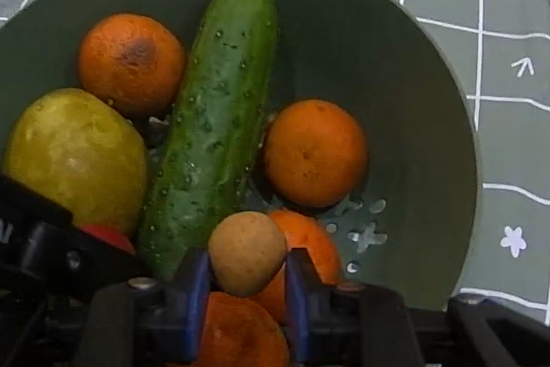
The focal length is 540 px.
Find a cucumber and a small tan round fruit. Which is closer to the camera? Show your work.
Cucumber: at (218, 112), depth ≈ 20.5 cm
Small tan round fruit: at (247, 246), depth ≈ 13.9 cm
Compare the depths: 13.9 < 20.5
Closer: small tan round fruit
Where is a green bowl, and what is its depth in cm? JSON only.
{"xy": [351, 47], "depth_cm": 21.4}
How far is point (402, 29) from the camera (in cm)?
19.2
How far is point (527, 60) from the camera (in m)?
0.267
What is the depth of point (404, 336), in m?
0.077
